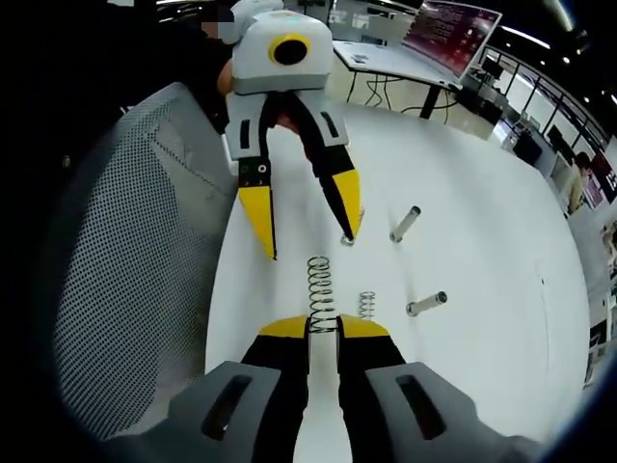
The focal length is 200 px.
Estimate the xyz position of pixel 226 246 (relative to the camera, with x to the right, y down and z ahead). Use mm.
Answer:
(-107, 22, 223)

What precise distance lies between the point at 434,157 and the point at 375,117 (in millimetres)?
172

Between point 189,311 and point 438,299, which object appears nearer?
point 438,299

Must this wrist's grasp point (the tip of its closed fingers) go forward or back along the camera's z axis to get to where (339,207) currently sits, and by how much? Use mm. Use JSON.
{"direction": "forward", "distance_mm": 20}

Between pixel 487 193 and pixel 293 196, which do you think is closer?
pixel 293 196

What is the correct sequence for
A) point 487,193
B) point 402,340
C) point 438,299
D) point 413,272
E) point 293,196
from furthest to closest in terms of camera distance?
point 487,193 > point 293,196 > point 413,272 > point 402,340 > point 438,299

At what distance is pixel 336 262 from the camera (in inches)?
8.73

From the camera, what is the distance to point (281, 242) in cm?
23.1

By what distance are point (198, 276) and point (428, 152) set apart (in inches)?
18.42

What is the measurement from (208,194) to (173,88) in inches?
6.27

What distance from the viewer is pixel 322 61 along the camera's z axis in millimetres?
112

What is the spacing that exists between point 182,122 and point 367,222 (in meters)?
0.269

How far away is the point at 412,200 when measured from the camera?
0.931 ft

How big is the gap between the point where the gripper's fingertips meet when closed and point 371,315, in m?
0.089

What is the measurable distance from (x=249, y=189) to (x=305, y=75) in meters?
0.096

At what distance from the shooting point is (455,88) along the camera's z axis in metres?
0.273

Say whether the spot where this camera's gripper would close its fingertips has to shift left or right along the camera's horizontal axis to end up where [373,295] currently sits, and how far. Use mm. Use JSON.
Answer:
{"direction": "right", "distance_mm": 56}

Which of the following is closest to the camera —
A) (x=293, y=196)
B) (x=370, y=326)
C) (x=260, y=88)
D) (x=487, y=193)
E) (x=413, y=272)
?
(x=370, y=326)

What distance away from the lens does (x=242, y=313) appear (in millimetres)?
183

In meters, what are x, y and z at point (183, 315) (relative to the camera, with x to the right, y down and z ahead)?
(-0.150, 0.100, 0.179)

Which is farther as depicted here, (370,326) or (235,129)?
(235,129)

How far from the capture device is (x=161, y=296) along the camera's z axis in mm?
157

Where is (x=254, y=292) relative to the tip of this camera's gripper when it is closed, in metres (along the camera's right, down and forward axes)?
(-0.068, 0.006, 0.071)

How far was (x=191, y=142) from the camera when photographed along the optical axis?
0.695 ft

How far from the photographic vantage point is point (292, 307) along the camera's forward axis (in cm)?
19.2

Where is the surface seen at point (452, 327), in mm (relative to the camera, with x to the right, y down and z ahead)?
(162, 119, 181)

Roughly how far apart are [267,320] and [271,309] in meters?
0.013
